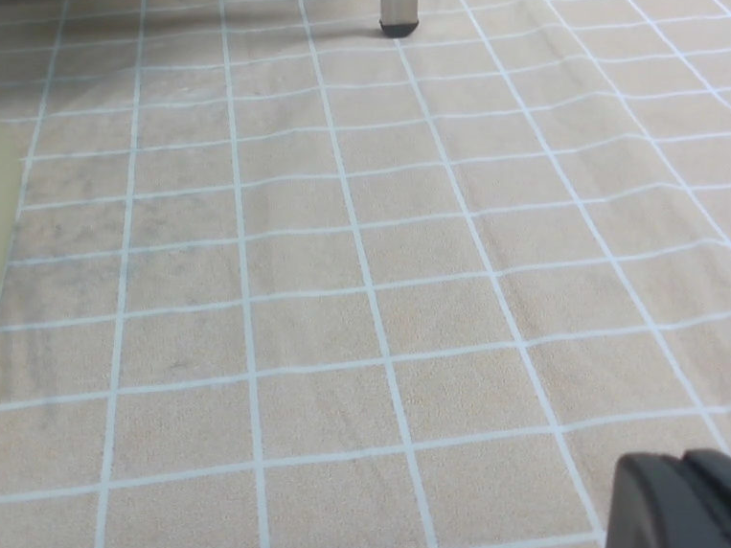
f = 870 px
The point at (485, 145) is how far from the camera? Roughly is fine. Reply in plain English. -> Somewhere near 409 millimetres.
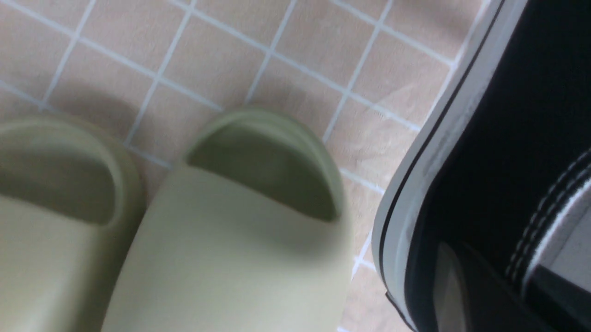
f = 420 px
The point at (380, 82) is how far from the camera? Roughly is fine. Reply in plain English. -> Somewhere near 238 millimetres.
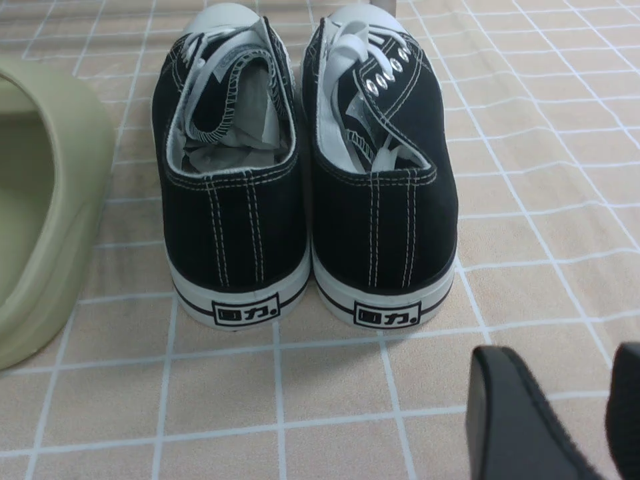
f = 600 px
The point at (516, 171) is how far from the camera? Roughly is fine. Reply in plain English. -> Somewhere near 367 millimetres.
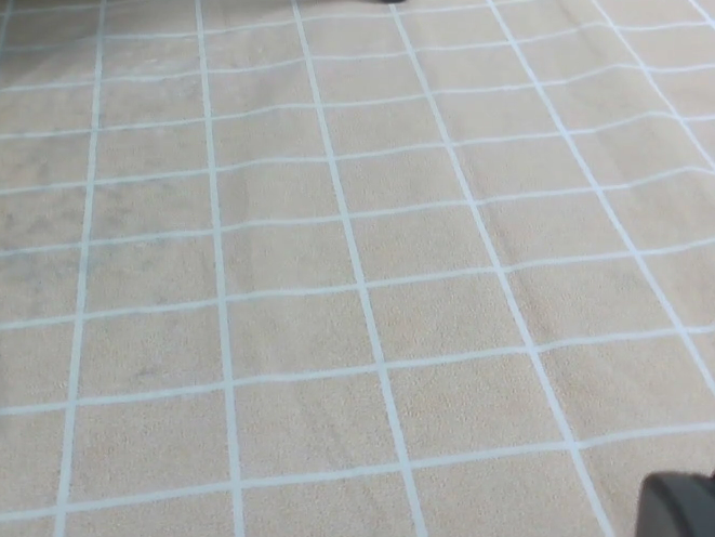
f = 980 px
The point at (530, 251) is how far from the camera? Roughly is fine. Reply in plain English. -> Somewhere near 346 millimetres.
